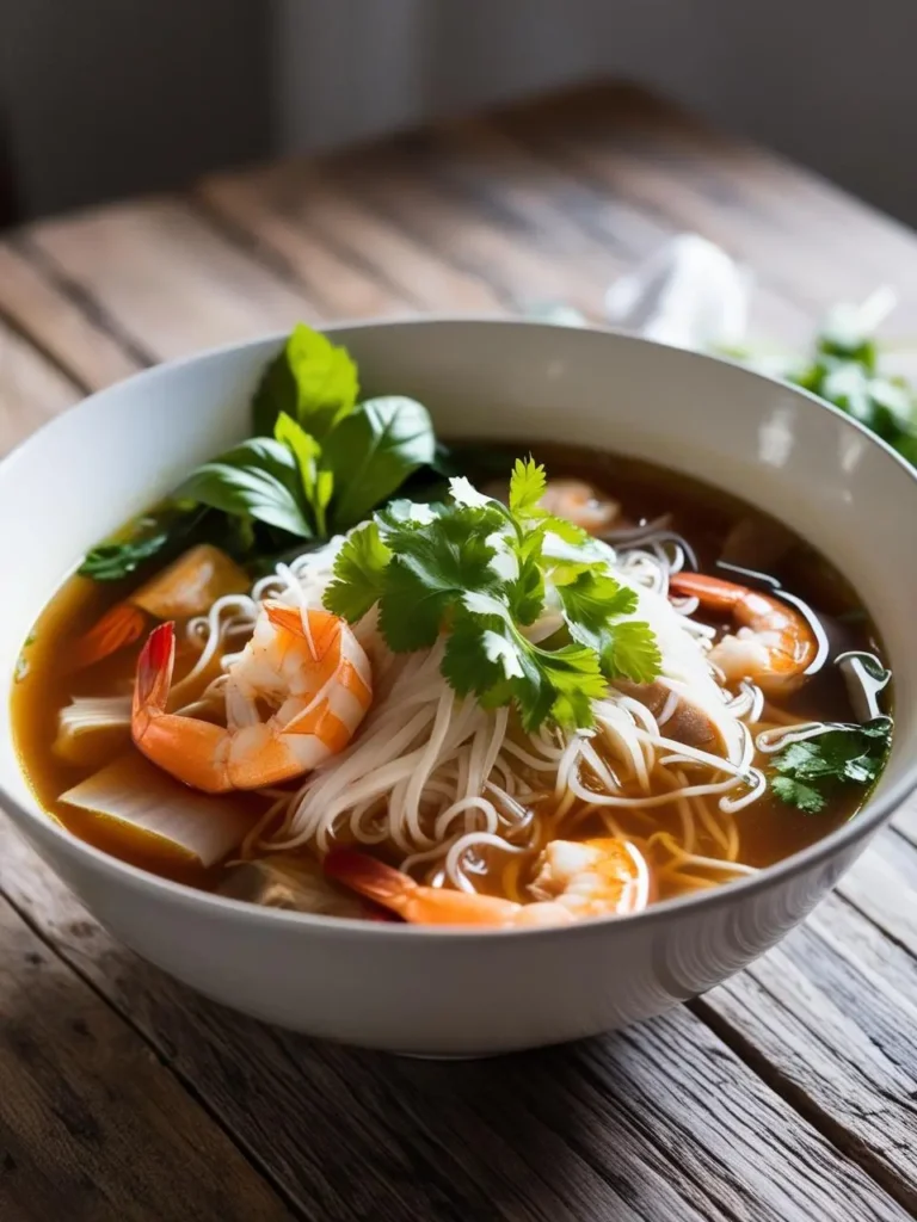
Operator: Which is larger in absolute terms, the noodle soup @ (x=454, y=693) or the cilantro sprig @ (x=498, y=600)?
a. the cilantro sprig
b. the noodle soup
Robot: b
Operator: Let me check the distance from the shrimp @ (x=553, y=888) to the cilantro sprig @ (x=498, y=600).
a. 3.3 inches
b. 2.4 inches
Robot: b
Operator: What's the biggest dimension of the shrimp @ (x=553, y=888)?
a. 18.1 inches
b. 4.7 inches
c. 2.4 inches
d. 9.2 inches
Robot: c
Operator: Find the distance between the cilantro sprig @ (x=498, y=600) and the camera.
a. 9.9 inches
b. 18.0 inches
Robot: b
